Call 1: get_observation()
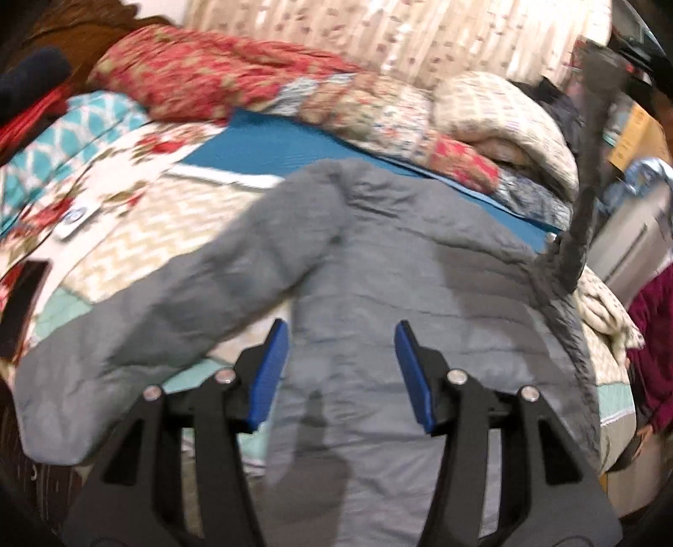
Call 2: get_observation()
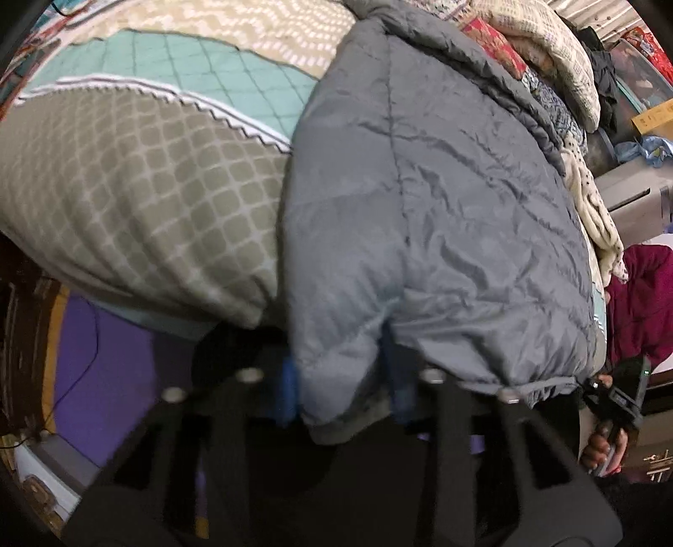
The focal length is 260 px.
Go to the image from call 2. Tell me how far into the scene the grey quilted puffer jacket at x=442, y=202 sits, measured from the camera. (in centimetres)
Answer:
15.1 cm
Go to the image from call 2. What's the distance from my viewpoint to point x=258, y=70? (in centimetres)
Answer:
13.8 cm
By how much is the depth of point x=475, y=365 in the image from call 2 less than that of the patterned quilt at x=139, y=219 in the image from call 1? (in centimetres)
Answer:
15.7 cm
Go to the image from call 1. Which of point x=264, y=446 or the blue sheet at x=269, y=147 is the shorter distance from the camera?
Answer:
point x=264, y=446
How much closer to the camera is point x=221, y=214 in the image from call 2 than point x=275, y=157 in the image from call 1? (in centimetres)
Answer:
40.4 cm
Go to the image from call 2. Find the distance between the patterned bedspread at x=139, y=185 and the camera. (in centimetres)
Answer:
8.3 cm
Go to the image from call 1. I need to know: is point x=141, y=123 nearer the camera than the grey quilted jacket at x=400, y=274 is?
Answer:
no
